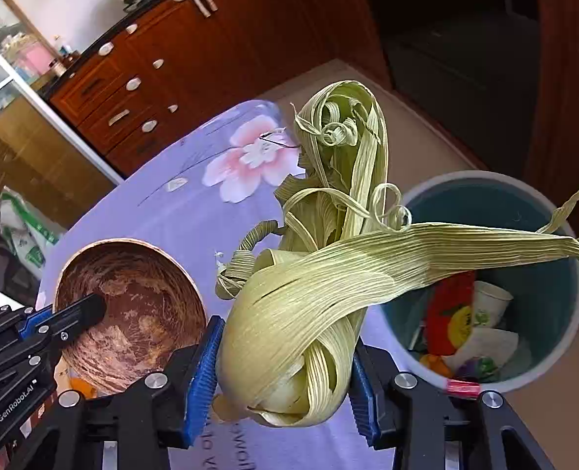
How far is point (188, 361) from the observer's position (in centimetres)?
8.4

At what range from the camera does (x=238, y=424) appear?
19.8cm

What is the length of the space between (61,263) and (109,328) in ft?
1.523

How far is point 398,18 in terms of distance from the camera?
24.25 inches

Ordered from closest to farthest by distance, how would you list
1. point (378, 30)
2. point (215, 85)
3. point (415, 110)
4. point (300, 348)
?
1. point (300, 348)
2. point (378, 30)
3. point (415, 110)
4. point (215, 85)

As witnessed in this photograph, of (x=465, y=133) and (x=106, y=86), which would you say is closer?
(x=465, y=133)

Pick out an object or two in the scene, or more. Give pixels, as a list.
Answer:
- bin (575, 276)

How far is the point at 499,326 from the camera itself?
1.161 feet

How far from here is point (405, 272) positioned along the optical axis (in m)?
0.089

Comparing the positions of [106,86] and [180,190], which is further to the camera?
[106,86]

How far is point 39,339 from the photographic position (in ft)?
0.352

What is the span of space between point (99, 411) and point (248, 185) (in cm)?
30.7

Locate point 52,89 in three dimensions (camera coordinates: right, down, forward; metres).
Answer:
(-1.073, -0.686, 0.939)

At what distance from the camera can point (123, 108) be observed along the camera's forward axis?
45.91 inches

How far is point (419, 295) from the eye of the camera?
0.482m

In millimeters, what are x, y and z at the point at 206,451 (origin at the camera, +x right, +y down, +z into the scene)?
(-66, 175, 193)

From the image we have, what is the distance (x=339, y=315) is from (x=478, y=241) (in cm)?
5.0
